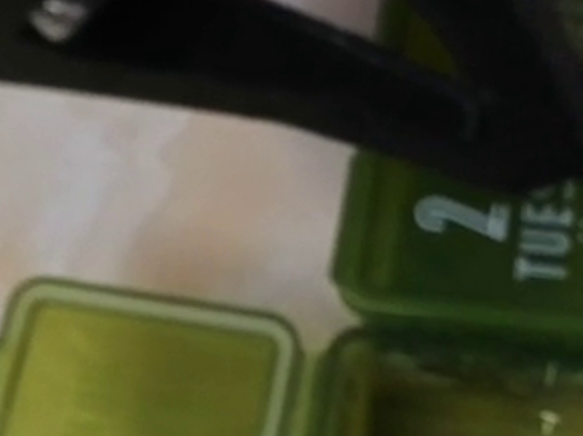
depth from camera for the spot at pixel (141, 153)
Give it in cm. Roughly is fine.
about 17 cm
Is it the spot at pixel (401, 41) or the spot at pixel (127, 235) that's farther from the camera?
the spot at pixel (127, 235)
Length of the straight line joining the spot at pixel (141, 153) and the spot at pixel (121, 413) (cm)? Roughly is fine.
about 5 cm
